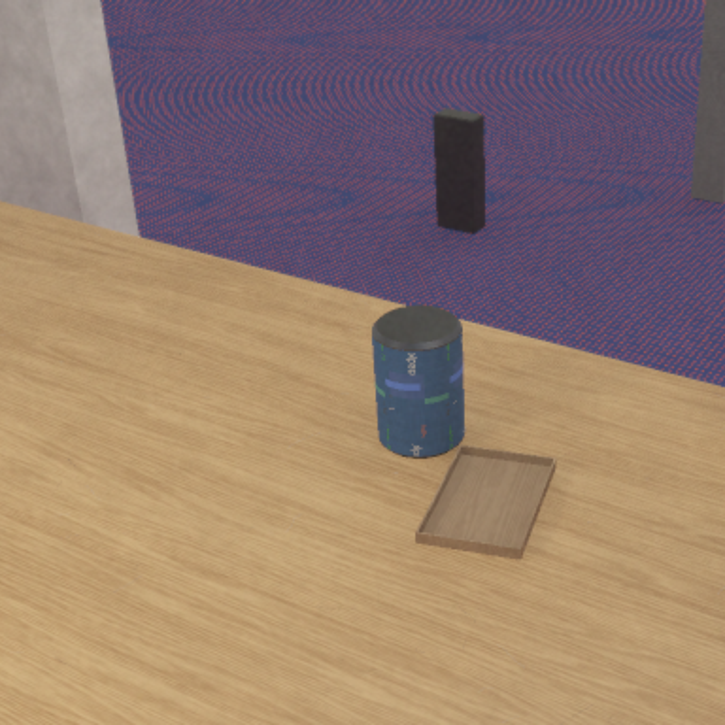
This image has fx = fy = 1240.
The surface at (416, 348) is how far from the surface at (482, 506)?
0.135m
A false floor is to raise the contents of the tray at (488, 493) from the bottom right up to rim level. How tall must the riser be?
0.008m
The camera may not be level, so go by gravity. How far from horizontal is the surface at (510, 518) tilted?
0 degrees
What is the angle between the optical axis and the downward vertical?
60 degrees
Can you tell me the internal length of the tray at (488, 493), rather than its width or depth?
0.119m
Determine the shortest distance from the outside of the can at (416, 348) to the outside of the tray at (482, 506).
0.006m
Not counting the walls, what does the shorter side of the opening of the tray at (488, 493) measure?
0.078m
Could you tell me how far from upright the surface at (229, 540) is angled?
90 degrees
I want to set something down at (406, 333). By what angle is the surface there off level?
1 degree
